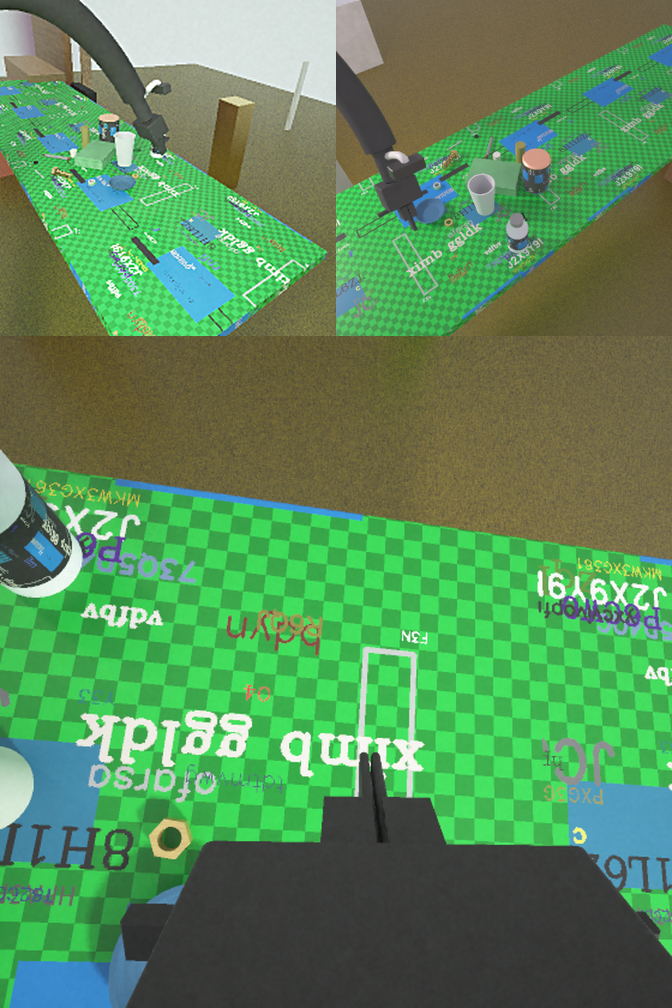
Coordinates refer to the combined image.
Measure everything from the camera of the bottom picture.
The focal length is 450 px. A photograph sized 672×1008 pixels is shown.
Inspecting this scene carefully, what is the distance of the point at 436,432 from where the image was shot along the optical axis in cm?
123.8

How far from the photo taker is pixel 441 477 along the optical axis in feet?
3.969

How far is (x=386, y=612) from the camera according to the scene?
30.0 cm

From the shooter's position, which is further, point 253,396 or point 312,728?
point 253,396

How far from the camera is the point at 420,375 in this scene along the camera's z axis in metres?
1.270

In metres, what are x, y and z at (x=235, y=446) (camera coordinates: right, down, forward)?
(-0.255, -0.574, 1.139)

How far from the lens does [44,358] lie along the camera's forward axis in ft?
3.655

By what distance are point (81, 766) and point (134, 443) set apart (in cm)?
110.6

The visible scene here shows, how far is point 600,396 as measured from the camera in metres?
1.352

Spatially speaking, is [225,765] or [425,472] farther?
[425,472]

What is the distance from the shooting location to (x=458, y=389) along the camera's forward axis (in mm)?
1280

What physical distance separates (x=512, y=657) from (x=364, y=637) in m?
0.103

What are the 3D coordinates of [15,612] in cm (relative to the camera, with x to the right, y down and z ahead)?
(-19.1, -3.5, 26.5)

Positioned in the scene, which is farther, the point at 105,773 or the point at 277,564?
the point at 277,564

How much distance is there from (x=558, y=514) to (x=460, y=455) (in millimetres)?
315

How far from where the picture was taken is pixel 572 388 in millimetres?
1342

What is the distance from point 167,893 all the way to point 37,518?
20.1 centimetres
